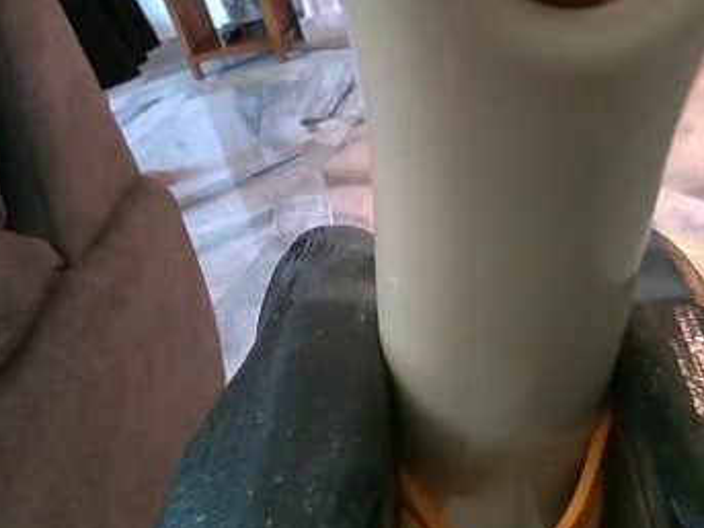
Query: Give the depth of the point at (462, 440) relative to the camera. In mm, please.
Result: It's roughly 71mm from the lens.
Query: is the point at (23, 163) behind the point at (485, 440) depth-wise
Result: yes
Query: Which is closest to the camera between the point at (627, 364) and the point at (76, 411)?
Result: The point at (627, 364), I think.
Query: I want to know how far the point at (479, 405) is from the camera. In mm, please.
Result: 68mm, roughly.
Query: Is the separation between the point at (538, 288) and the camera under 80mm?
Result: yes
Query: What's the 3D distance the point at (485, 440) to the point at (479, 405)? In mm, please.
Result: They're about 4mm apart.
